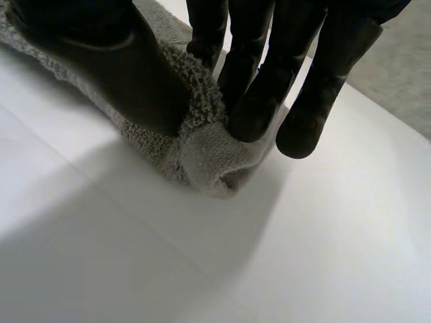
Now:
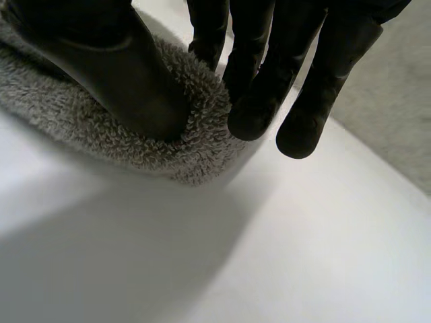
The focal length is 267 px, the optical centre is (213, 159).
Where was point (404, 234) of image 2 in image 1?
[343, 137]
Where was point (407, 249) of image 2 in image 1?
[343, 150]
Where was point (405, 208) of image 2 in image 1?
[350, 116]
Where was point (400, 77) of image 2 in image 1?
out of view
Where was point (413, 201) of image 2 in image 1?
[363, 110]
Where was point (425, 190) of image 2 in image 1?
[378, 101]
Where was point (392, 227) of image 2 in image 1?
[331, 131]
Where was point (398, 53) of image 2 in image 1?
out of view
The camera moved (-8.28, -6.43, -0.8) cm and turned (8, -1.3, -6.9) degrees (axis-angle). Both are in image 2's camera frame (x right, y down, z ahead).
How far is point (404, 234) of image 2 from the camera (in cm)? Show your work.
Same point in image 1: (343, 137)
Lens distortion: small
Corrected for the turn = (343, 137) rotated by (-8, 1.3, 6.9) degrees = (350, 191)
Shift in x = 350 - 404 = -54 px
Pixels from centre = 350 - 213 = 137 px
Depth = (focal length · move right - pixels from centre · move ahead) / shift = (267 · (-8.28) - 137 · (-0.8)) / (-54) = (-2210.76 - (-109.6)) / (-54) = -2101.16 / (-54) = 38.9 cm
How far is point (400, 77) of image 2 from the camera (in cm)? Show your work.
Same point in image 1: out of view, so can't triangulate
Depth ≈ 50.7 cm
